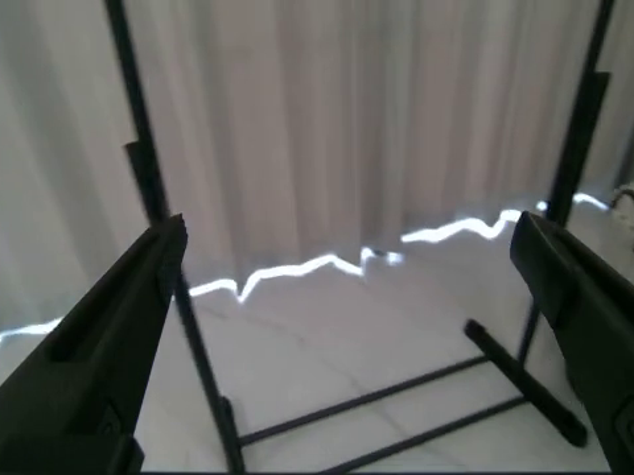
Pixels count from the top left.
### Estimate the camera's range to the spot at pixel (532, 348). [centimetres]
Looks like 118.0 centimetres.

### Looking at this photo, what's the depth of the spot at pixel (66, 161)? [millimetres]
Roughly 1124 millimetres from the viewpoint.

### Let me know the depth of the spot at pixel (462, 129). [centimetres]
Looks like 150.3 centimetres.

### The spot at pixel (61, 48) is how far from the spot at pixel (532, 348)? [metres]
Straight line: 1.432 metres.

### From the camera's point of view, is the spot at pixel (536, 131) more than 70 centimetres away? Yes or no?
Yes

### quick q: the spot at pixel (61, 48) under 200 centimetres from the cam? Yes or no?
Yes

